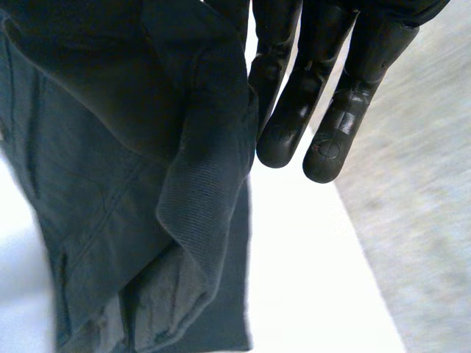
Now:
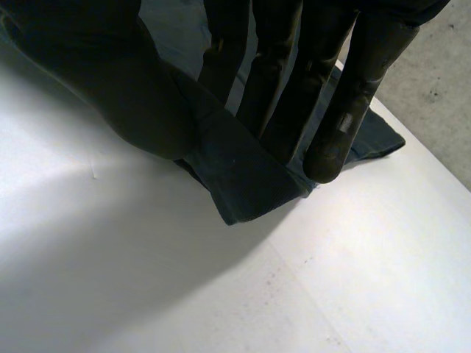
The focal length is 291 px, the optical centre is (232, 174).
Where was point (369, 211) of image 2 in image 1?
[253, 303]
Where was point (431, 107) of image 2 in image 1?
[368, 214]
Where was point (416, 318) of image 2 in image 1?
out of view
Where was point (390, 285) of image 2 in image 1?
out of view
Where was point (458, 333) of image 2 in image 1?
out of view
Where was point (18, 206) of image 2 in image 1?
out of view
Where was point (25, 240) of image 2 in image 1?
out of view
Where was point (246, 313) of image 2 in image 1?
out of view
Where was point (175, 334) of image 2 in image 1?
out of view
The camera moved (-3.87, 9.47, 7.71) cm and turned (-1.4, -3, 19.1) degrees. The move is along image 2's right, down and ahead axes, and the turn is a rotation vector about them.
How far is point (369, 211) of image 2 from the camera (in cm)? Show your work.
Match in image 1: (253, 303)
Lens distortion: small
With the camera's turn undone = (253, 303) rotated by (1.4, 3, -19.1) degrees = (308, 279)
Disparity in y = 279 − 211 = 68 px
Pixels from centre = 279 − 174 = 105 px
Depth = (focal length × move down − pixels from centre × move ahead) / disparity = (291 × 9.47 − 105 × 7.71) / 68 = (2755.77 − 809.55) / 68 = 1946.22 / 68 = 28.6 cm
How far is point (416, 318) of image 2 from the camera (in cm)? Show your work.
Match in image 1: out of view, so can't triangulate
Depth by eye ≈ 22.1 cm
